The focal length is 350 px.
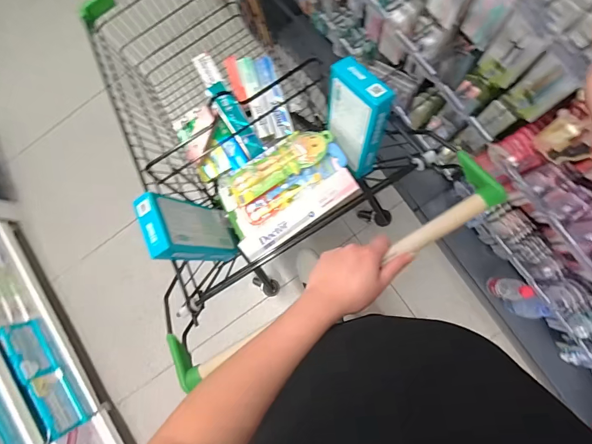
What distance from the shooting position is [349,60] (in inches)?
23.55

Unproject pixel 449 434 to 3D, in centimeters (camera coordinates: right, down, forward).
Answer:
(17.6, 24.3, 40.4)

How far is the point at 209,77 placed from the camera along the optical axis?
3.265 feet

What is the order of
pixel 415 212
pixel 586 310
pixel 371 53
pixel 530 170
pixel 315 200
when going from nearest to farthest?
pixel 315 200 < pixel 530 170 < pixel 586 310 < pixel 371 53 < pixel 415 212

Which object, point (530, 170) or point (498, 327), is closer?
point (530, 170)

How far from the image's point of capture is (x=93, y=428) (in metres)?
1.206

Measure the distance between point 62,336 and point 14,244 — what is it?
0.424 meters

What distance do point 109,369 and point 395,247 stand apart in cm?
138.2

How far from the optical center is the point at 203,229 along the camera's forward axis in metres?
0.692

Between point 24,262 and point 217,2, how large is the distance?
1.235 m

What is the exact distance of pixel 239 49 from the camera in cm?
103.1

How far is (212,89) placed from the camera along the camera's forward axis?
3.119 ft

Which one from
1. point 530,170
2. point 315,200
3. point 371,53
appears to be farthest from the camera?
point 371,53

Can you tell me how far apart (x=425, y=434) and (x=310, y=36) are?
1.282 m

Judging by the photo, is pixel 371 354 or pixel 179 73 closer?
pixel 371 354

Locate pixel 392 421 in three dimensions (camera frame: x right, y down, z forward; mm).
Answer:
(117, 241, 426)

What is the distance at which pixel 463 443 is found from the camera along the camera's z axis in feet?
1.296

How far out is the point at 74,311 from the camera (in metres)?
1.429

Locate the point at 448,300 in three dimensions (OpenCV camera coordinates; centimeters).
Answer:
(54.0, 27.8, 124.8)

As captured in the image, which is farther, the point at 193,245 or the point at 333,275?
the point at 193,245

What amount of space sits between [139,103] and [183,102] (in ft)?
0.602

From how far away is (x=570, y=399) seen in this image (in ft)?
3.519

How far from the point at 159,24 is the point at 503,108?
853mm
